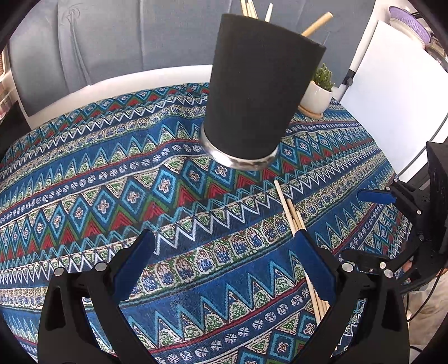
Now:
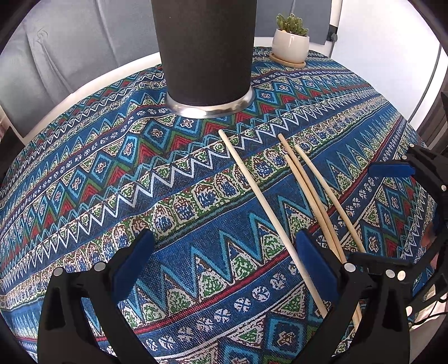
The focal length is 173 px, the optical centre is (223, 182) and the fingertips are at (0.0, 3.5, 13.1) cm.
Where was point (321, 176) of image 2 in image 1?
[320, 236]
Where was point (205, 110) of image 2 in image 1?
[237, 161]
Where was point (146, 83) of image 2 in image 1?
[178, 107]
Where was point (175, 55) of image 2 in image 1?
[231, 111]
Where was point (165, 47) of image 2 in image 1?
[224, 97]
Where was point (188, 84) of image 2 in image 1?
[232, 138]
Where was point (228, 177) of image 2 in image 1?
[256, 231]
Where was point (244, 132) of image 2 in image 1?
[269, 191]
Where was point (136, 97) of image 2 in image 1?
[169, 124]
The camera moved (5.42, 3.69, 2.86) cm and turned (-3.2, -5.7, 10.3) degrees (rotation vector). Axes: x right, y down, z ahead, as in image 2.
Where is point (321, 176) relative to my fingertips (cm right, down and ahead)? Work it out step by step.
Same point in image 1: (320, 236)
Lens distortion: too large to triangulate
Depth ≈ 14.0 cm
Right of the camera ≈ 9.0 cm
Down from the camera ≈ -0.5 cm
From the fingertips = (right, down, depth) - fingertips = (9.0, -0.5, 14.0) - (0.0, 3.5, 13.1) = (9.0, -4.0, 0.9) cm
Between the fingers? no
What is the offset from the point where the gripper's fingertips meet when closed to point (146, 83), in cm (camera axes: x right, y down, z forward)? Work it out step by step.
Same point in image 1: (178, 107)
Lens distortion: too large to triangulate
Depth ≈ 21.9 cm
Right of the camera ≈ -12.1 cm
Down from the camera ≈ -15.6 cm
From the fingertips = (right, down, depth) - fingertips = (-12.1, -15.6, 21.9) - (0.0, 3.5, 13.1) = (-12.1, -19.1, 8.8) cm
Between the fingers? no
